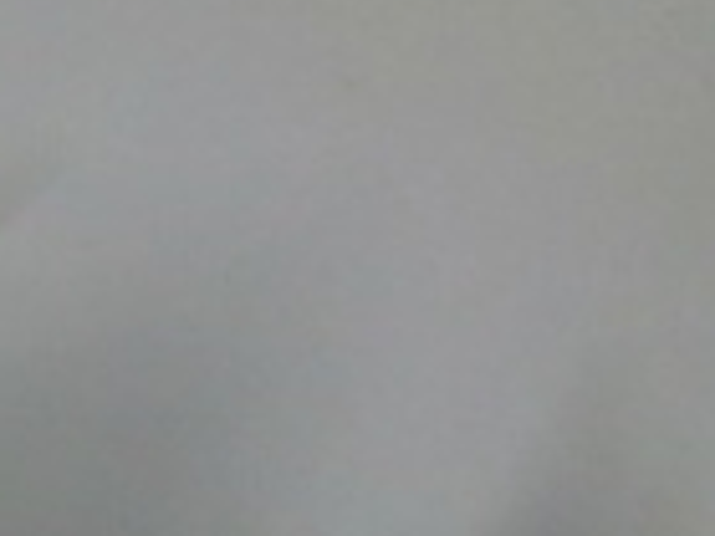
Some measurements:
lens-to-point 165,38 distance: 21.0 cm
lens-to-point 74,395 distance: 16.0 cm
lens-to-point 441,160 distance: 20.1 cm
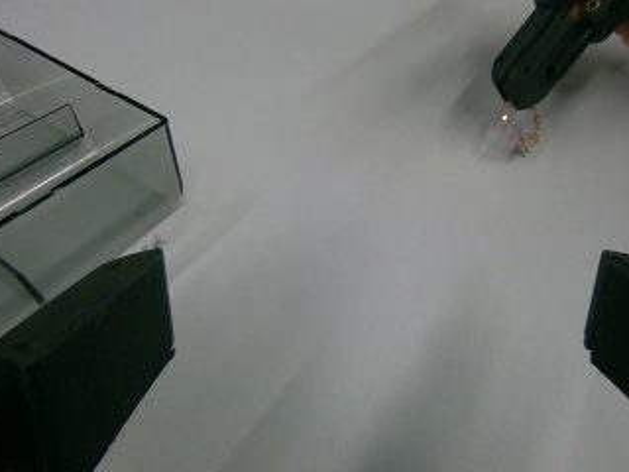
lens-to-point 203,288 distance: 16.4 cm
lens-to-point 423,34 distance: 29.7 cm
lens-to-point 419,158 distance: 21.5 cm
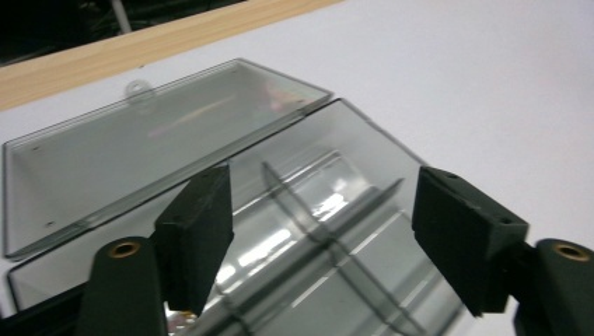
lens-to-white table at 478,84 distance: 29.9 cm
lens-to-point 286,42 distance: 31.1 cm
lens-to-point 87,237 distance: 13.3 cm
